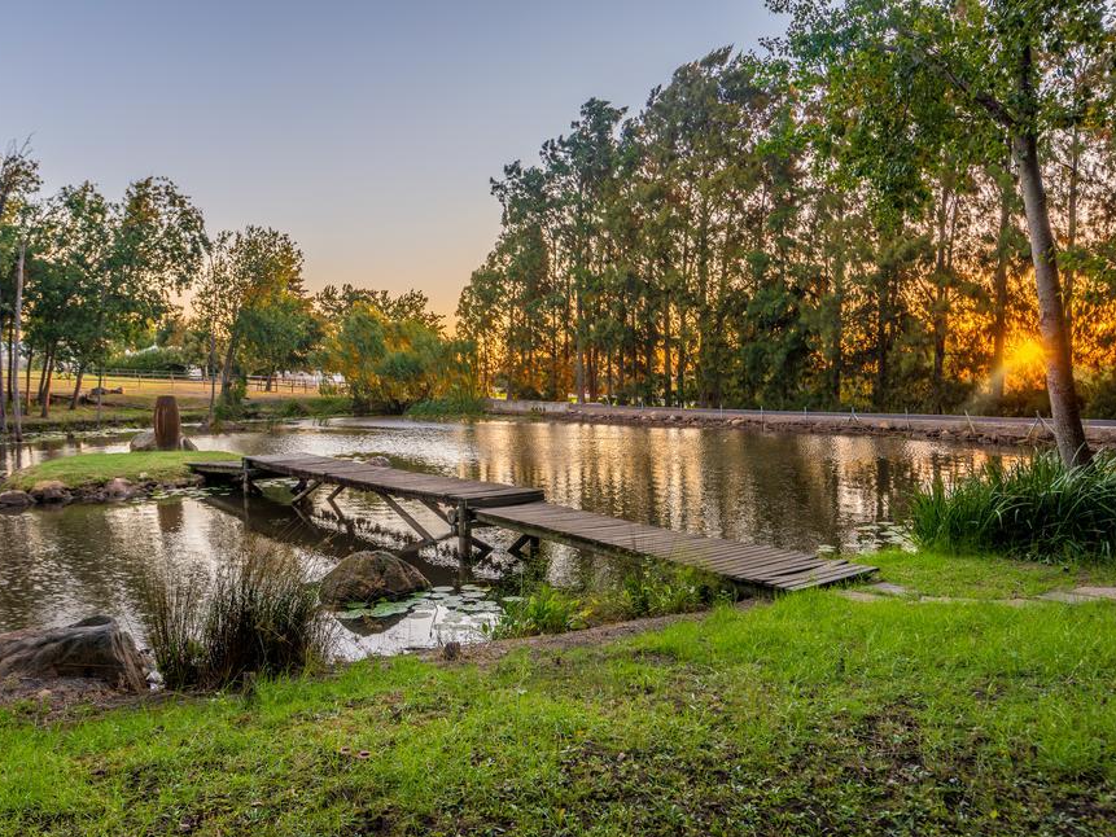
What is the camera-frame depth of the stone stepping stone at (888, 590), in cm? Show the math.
Edge pixels: (865, 586), (911, 594)
Real span across the view ≈ 35.3 cm
Span in pixels = sqrt((911 - 865)^2 + (594 - 586)^2) = 47 px
Focal length ≈ 780 px
Distance = focal length * real span / span in pixels = 780 * 35.3 / 47 = 585.8 cm
